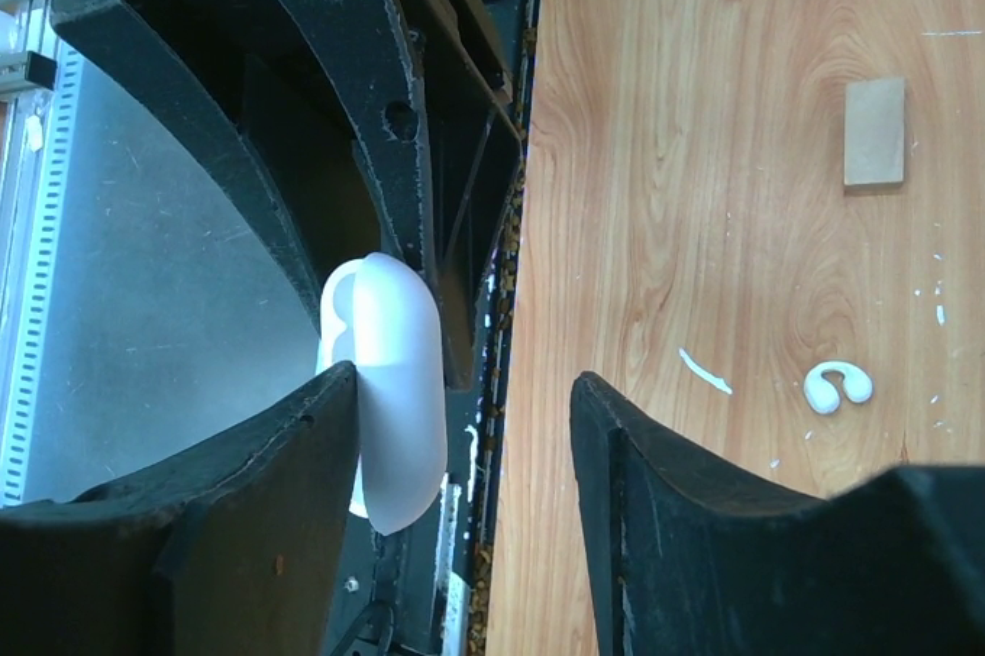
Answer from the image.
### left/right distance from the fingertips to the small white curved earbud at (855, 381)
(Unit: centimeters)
Around 17.4 cm right.

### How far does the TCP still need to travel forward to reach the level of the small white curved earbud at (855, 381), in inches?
About 2.9 in.

